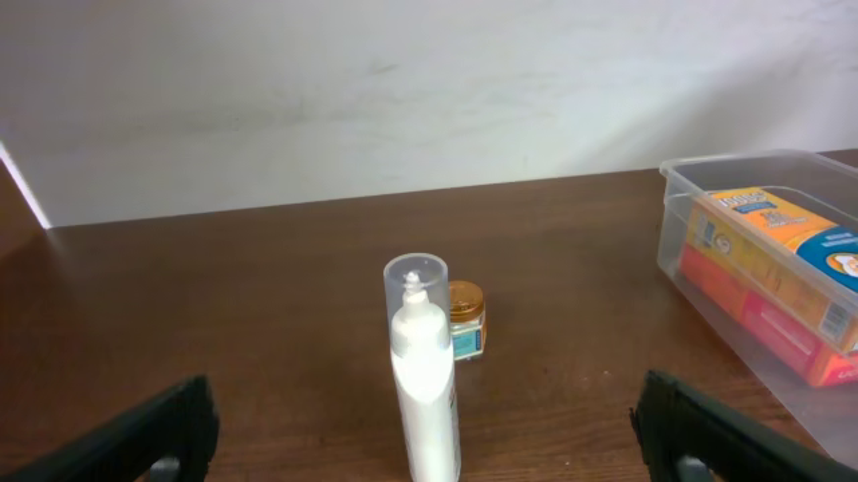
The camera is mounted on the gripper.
Carrying the container at column 758, row 245 to the small jar means a horizontal move to the left in the frame.
the depth move for the small jar to reach the bottle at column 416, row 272, relative to the camera, is closer
For the container at column 758, row 245 to end up where the bottle at column 416, row 272 is, the camera-frame move is 21.7 cm to the left, 1.1 cm down and 8.5 cm back.
